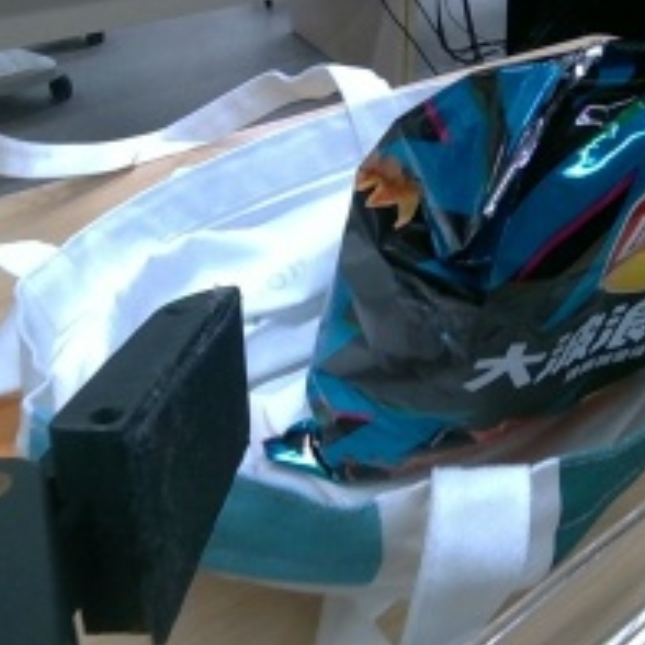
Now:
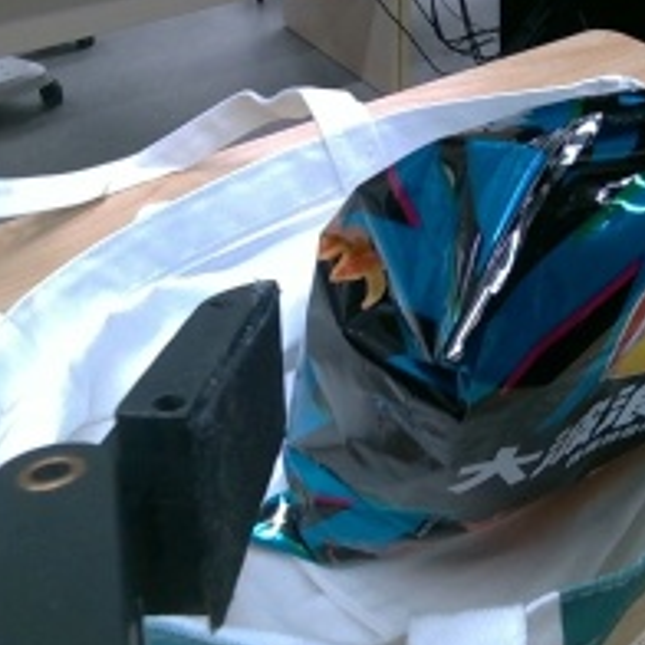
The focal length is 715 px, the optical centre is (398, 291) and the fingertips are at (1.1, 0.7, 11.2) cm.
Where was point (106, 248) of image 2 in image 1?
[147, 198]
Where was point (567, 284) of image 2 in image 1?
[574, 188]
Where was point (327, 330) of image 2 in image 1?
[363, 251]
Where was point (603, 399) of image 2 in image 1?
[599, 313]
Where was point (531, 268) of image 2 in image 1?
[546, 173]
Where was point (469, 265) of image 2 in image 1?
[495, 165]
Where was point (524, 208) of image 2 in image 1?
[543, 110]
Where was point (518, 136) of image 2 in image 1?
[539, 61]
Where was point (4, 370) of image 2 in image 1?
[60, 295]
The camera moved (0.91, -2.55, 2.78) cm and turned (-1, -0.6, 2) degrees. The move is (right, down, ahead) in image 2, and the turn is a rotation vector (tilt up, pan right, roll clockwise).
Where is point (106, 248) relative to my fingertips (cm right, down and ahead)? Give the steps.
Match in image 1: (147, 198)
Lens distortion: small
Without the rotation = (147, 198) rotated by (1, 0.6, -2) degrees = (152, 194)
Disparity in y = 194 - 248 = -54 px
Pixels from centre = 194 - 291 = -97 px
Depth = (focal length * move down - pixels from centre * move ahead) / disparity = (715 * (-2.55) - (-97) * 2.78) / (-54) = (-1823.25 - (-269.66)) / (-54) = -1553.59 / (-54) = 28.8 cm
Right of the camera = (x - centre x) * depth / focal length = (106 - 398) * 28.8 / 715 = -11.8 cm
Down from the camera = (y - centre y) * depth / focal length = (248 - 291) * 28.8 / 715 = -1.7 cm
From the fingertips = (right, down, depth) - fingertips = (-11.8, -1.7, 28.8) - (1.1, 0.7, 11.2) = (-12.9, -2.4, 17.6) cm
Between the fingers? no
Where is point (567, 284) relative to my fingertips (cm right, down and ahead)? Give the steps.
Match in image 1: (574, 188)
Lens distortion: small
Without the rotation = (574, 188) rotated by (1, 0.6, -2) degrees = (579, 169)
Disparity in y = 169 - 284 = -115 px
Pixels from centre = 169 - 291 = -122 px
Depth = (focal length * move down - pixels from centre * move ahead) / disparity = (715 * (-2.55) - (-122) * 2.78) / (-115) = (-1823.25 - (-339.16)) / (-115) = -1484.09 / (-115) = 12.9 cm
Right of the camera = (x - centre x) * depth / focal length = (567 - 398) * 12.9 / 715 = 3.0 cm
Down from the camera = (y - centre y) * depth / focal length = (284 - 291) * 12.9 / 715 = -0.1 cm
From the fingertips = (right, down, depth) - fingertips = (3.0, -0.1, 12.9) - (1.1, 0.7, 11.2) = (1.9, -0.8, 1.7) cm
Between the fingers? no
